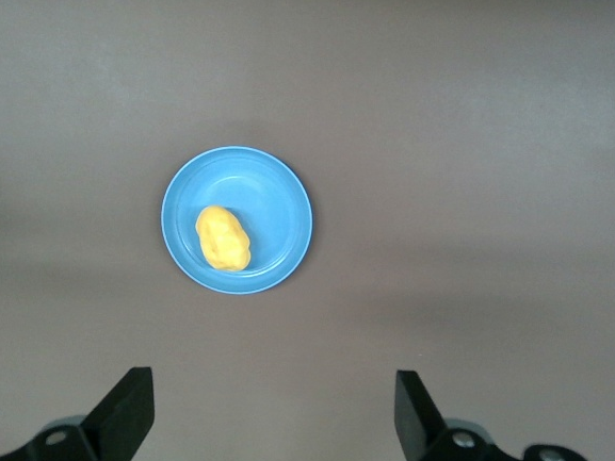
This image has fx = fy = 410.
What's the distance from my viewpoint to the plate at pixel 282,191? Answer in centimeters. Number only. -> 55.2
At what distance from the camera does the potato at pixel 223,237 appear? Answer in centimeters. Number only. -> 51.4
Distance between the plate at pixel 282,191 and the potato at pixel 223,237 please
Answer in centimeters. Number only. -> 10.2
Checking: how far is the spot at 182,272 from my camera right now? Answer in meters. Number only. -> 0.575
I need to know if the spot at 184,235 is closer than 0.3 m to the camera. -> no
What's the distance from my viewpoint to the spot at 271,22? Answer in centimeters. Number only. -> 52.0
